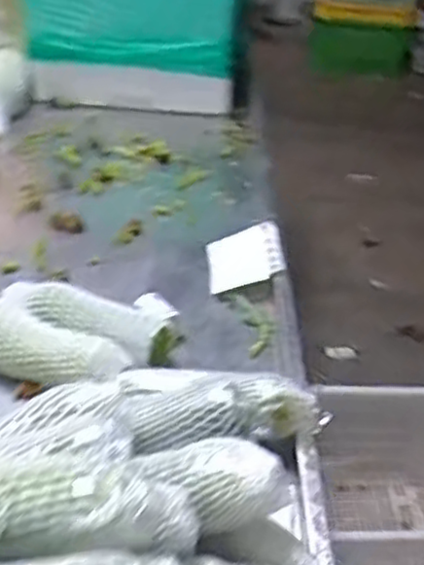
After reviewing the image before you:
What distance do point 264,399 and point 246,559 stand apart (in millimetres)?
190

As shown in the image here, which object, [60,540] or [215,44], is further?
[215,44]

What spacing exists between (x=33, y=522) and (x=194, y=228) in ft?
2.452

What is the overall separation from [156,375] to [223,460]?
23.2 cm

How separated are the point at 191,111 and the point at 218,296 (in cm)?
65.2

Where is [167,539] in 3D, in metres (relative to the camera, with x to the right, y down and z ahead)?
(-0.034, 0.190, 0.510)

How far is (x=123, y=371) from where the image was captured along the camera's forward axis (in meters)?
0.792

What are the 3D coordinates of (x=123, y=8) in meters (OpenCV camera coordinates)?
(-0.164, -0.519, 1.493)

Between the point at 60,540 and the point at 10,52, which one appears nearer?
the point at 60,540

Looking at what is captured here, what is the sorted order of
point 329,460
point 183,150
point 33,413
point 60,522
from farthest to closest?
point 329,460 > point 183,150 > point 33,413 > point 60,522

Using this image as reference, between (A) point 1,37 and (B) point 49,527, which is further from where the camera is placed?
(A) point 1,37

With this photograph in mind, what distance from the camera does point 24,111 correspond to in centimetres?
148.8

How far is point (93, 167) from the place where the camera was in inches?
53.87

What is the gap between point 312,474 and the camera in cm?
72.0

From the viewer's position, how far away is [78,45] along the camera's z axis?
5.098 feet

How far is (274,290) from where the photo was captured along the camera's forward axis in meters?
1.002

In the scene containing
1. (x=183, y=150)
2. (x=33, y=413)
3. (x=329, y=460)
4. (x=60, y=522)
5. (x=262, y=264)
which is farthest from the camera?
(x=329, y=460)

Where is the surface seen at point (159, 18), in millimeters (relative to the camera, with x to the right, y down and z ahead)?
(-97, -496, 1477)

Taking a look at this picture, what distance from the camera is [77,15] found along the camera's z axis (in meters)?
1.525

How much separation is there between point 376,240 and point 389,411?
43.08 inches

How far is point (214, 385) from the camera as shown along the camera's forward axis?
2.440 ft

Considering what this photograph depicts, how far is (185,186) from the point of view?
4.288ft

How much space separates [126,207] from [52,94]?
0.515 meters
